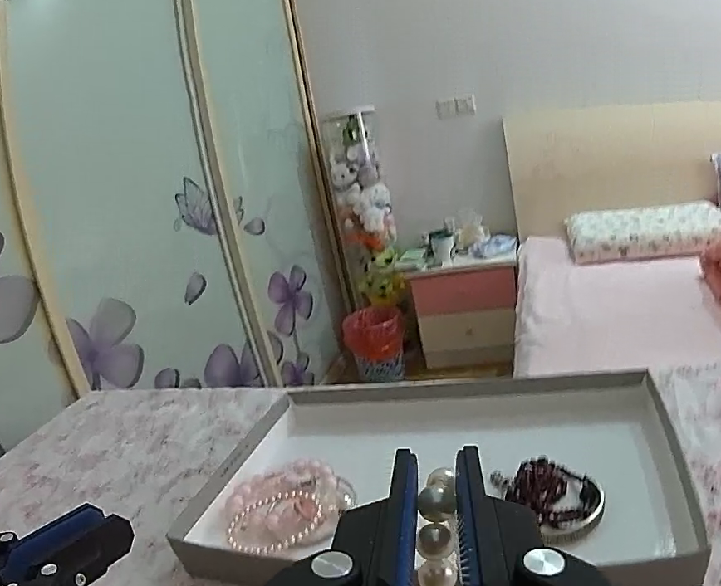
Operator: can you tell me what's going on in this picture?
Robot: a gripper is holding a string of pearly beads over a shallow tray with bracelets in it, in a bedroom with a pink bed, a nightstand and a flower-patterned wardrobe.
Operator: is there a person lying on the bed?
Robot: no, nobody's on it
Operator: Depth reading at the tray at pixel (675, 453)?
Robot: 0.27 m or so.
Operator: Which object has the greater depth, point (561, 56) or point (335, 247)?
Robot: I think point (335, 247).
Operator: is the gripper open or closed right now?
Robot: mostly closed, around some pearly beads
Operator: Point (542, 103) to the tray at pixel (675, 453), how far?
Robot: It's about 2.16 m.
